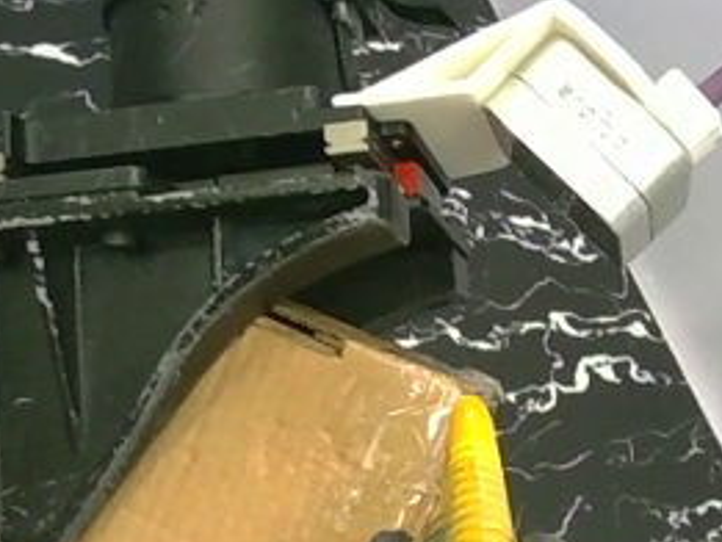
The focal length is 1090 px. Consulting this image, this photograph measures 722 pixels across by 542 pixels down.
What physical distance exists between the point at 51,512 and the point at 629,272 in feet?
2.195

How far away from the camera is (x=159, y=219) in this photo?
23.1cm

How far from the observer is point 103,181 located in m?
0.233

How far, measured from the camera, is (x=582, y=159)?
222mm

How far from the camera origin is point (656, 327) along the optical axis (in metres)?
0.823

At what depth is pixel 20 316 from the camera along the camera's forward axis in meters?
0.241

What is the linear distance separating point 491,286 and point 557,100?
54.0cm

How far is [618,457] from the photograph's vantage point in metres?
0.724

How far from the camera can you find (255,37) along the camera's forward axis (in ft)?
0.843

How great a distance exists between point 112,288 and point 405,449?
7.1cm

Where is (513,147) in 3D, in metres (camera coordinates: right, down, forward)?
(0.032, -0.026, 0.232)

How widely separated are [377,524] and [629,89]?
4.14 inches

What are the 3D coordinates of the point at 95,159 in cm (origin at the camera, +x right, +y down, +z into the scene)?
(-5.6, -2.3, 24.1)

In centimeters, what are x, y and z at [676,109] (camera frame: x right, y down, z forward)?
(6.5, -3.3, 22.5)

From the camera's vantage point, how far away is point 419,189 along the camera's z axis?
24.9 cm

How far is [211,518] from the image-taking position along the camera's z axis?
0.779 ft

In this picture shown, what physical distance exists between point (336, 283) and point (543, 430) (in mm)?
452

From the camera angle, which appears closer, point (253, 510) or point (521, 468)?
point (253, 510)

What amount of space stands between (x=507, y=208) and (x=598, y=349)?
0.416ft

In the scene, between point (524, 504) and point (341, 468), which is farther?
point (524, 504)
